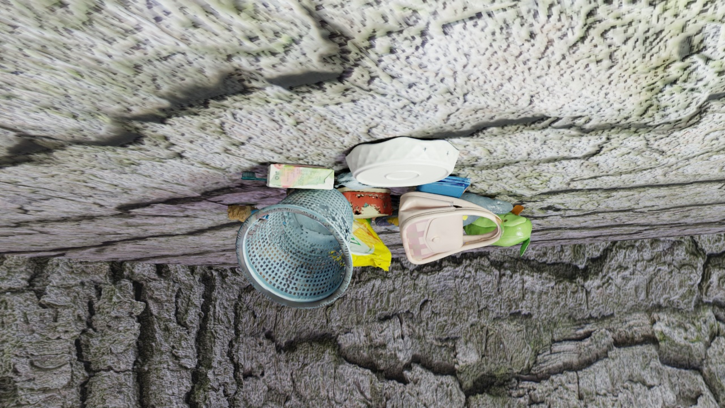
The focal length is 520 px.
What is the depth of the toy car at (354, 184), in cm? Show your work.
Edges: (335, 182), (373, 187)
Actual size ≈ 7.8 cm
Apparent size = √((373 − 335)² + (187 − 182)²) = 38 px
Depth = focal length × actual size / apparent size = 520 × 7.8 / 38 = 106.7 cm
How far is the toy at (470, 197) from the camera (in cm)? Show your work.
Edges: (374, 220), (512, 205)
Actual size ≈ 34.9 cm
Apparent size = √((512 − 374)² + (220 − 205)²) = 139 px
Depth = focal length × actual size / apparent size = 520 × 34.9 / 139 = 130.6 cm
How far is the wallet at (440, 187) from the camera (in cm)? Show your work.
Edges: (416, 186), (462, 193)
Actual size ≈ 10.3 cm
Apparent size = √((462 − 416)² + (193 − 186)²) = 47 px
Depth = focal length × actual size / apparent size = 520 × 10.3 / 47 = 114.0 cm
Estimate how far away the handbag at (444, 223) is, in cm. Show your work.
Edges: (399, 227), (502, 227)
Actual size ≈ 23.5 cm
Apparent size = 502 − 399 = 103 px
Depth = focal length × actual size / apparent size = 520 × 23.5 / 103 = 118.6 cm
